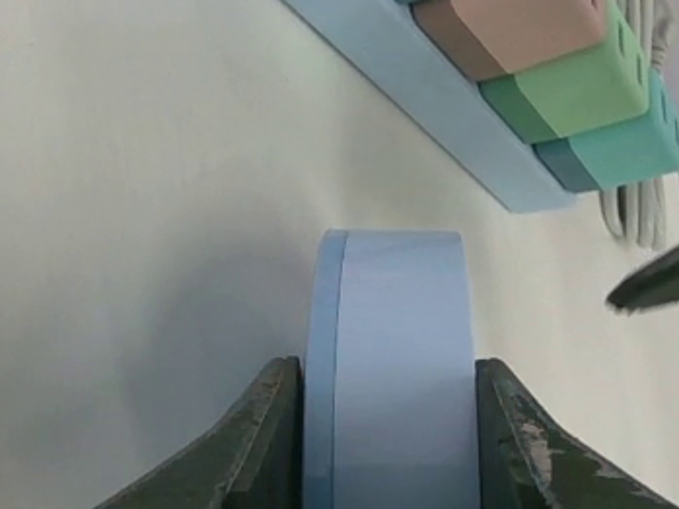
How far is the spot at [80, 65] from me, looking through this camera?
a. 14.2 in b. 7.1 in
b
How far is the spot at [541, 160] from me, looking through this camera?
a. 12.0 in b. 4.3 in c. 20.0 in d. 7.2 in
a
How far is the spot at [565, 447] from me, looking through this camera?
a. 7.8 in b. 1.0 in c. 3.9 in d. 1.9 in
c
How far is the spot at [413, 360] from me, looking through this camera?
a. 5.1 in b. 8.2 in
a
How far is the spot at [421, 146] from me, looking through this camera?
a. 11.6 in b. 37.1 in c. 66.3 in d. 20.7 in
a
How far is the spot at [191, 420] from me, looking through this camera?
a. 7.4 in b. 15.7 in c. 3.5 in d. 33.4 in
a
